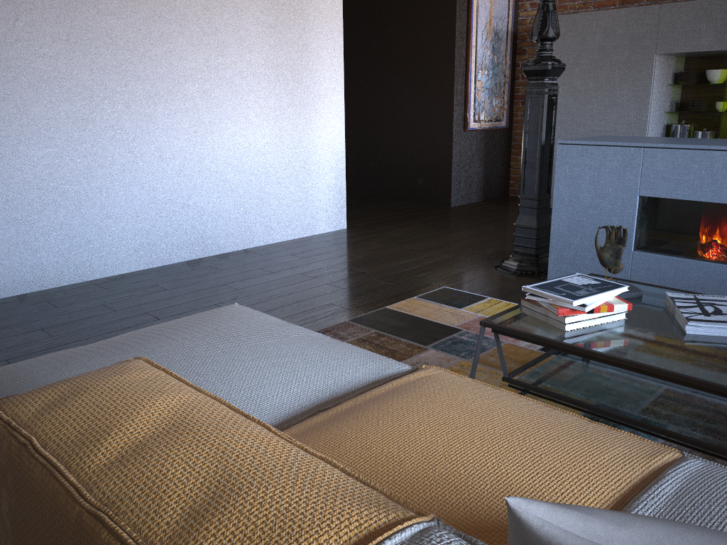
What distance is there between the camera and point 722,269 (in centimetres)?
309

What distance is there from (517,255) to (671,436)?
8.17ft

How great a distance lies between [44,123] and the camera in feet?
11.8

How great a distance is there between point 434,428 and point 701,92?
5.63 meters

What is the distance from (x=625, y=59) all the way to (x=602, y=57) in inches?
8.3

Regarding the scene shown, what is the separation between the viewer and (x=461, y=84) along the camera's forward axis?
628cm

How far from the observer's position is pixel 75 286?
3815 millimetres

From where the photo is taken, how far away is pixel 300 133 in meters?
4.93

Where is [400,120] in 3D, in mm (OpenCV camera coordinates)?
(400, -1671, 6758)

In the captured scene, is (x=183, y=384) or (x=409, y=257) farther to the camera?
(x=409, y=257)

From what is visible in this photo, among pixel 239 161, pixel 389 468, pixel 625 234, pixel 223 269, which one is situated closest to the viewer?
pixel 389 468

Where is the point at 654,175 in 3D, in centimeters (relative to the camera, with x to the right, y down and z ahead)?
(149, -52, 322)

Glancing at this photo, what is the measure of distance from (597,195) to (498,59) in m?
3.59

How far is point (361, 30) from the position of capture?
272 inches

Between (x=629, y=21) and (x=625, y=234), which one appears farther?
(x=629, y=21)

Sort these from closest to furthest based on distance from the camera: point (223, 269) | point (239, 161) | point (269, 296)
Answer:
point (269, 296) → point (223, 269) → point (239, 161)

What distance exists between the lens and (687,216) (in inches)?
125

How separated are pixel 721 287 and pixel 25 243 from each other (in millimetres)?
3762

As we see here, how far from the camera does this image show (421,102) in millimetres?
6518

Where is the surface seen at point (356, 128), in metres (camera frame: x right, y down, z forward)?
(-0.09, -1.70, 7.24)

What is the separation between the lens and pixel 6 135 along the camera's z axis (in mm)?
3461

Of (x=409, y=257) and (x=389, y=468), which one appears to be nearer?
(x=389, y=468)

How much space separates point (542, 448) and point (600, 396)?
0.78m
